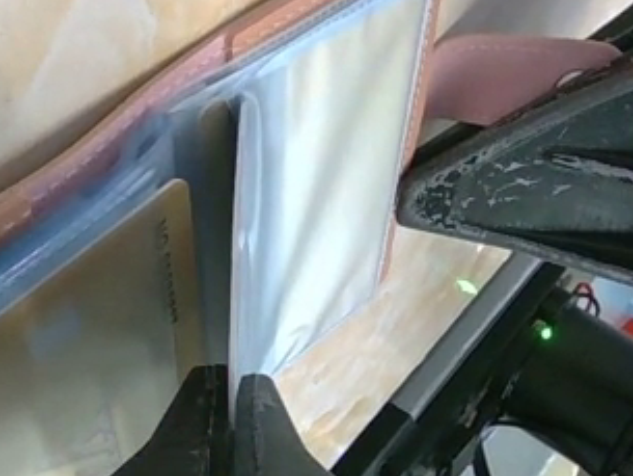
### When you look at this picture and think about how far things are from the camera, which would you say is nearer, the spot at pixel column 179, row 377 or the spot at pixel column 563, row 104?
spot at pixel column 179, row 377

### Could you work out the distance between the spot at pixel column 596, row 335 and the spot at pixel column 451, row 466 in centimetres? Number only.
8.6

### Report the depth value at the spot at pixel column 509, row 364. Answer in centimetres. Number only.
40.3

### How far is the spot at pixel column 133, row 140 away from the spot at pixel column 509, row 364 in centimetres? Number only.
30.3

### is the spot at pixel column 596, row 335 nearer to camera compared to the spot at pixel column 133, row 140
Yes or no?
No.

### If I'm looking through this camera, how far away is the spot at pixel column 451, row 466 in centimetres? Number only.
40.5

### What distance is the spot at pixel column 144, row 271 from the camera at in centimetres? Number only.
14.6

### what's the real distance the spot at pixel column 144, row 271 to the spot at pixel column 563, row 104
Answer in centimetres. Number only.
10.2

